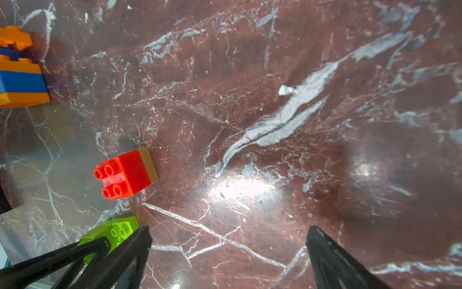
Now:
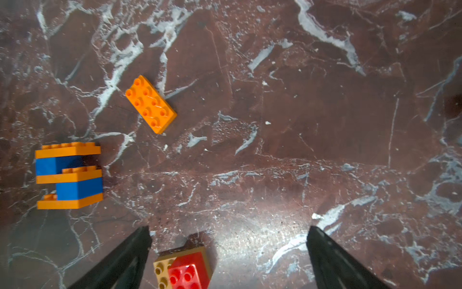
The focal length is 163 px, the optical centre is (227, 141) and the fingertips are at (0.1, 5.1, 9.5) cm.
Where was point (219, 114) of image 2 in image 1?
out of view
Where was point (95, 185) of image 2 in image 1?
[35, 82]
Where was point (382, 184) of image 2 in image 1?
out of view
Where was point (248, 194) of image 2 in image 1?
[188, 69]
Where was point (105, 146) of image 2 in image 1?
[34, 33]
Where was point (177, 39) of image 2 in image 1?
out of view
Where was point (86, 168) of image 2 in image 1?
[17, 59]
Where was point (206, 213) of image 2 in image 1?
[143, 105]
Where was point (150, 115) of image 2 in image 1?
out of view
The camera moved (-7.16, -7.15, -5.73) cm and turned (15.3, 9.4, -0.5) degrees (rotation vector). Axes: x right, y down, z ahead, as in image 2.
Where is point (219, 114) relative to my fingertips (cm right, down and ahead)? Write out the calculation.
Same point in image 1: out of view, so can't triangulate
Depth by eye ≈ 18.7 cm
Right of the camera = (x - centre x) · depth / focal length = (219 - 227) · 18.7 / 163 = -0.9 cm
Down from the camera = (y - centre y) · depth / focal length = (114 - 141) · 18.7 / 163 = -3.1 cm
Offset = (right, down, depth) - fingertips = (-0.9, -3.1, 18.7) - (0.1, 5.1, 9.5) = (-1.0, -8.2, 9.2) cm
Is that point where the fingertips would close? no
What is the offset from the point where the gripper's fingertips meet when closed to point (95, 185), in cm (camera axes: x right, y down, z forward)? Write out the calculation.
Same point in image 1: (35, 82)
Lens distortion: small
With the camera's turn undone = (35, 82) rotated by (-15.3, -9.4, 0.5) degrees = (-26, 118)
Parallax in x = -26 - 95 = -121 px
Pixels from centre = -26 - 227 = -253 px
Depth = (focal length · move right - pixels from centre · move ahead) / parallax = (163 · (-7.16) - (-253) · (-5.73)) / (-121) = (-1167.08 - 1449.69) / (-121) = -2616.77 / (-121) = 21.6 cm
Right of the camera ≈ -17.5 cm
Down from the camera ≈ 5.4 cm
Offset = (right, down, depth) - fingertips = (-17.5, 5.4, 21.6) - (0.1, 5.1, 9.5) = (-17.6, 0.3, 12.1) cm
Is that point where the fingertips would close? no
